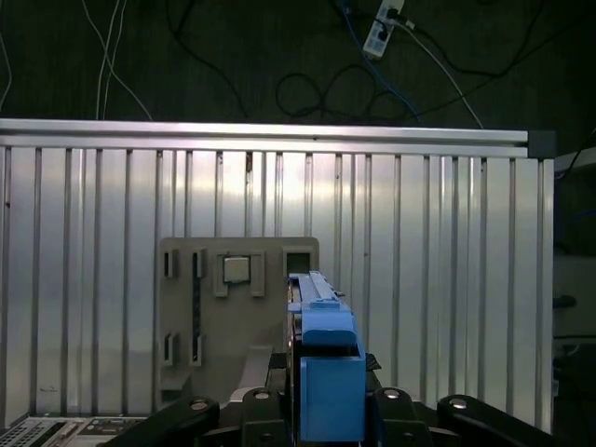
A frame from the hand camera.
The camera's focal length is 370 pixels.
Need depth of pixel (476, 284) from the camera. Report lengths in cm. 50 cm.
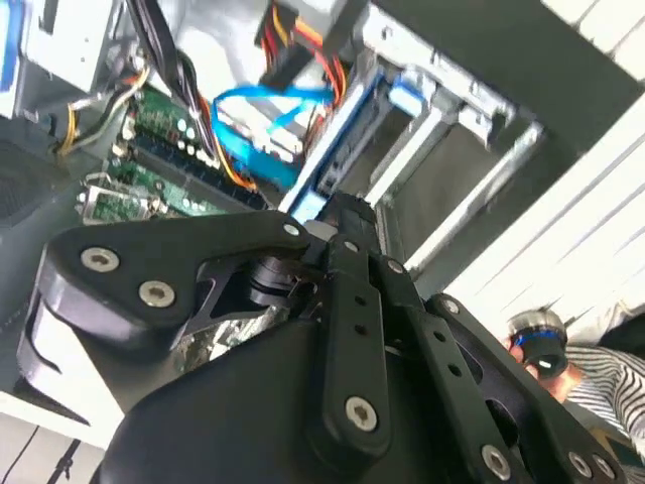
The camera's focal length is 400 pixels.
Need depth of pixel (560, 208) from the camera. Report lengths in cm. 39 cm.
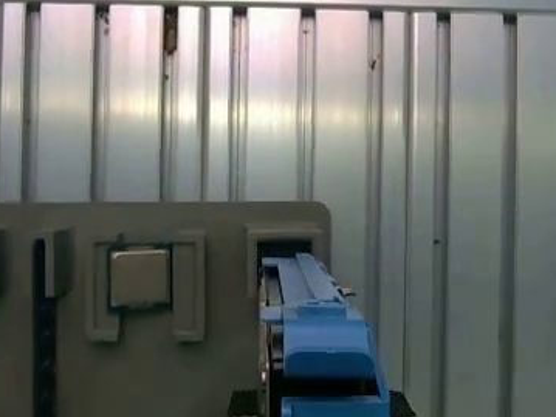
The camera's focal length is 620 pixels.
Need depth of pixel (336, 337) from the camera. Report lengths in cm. 13 cm.
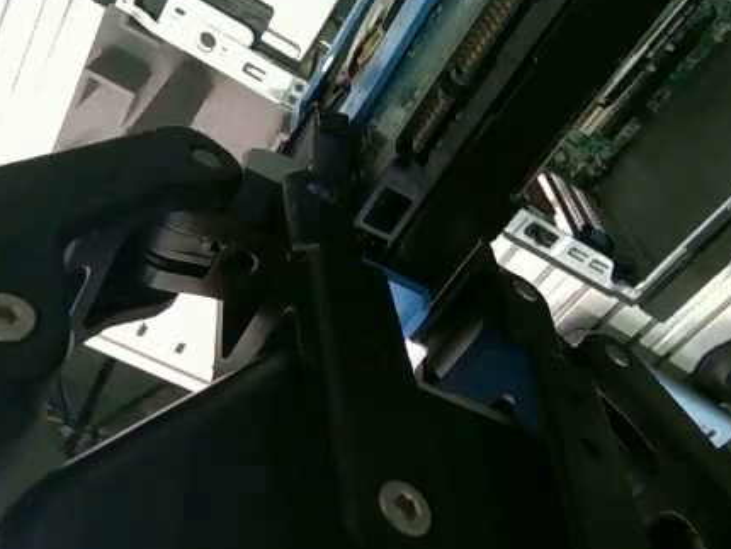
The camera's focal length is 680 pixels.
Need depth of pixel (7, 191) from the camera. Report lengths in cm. 8 cm.
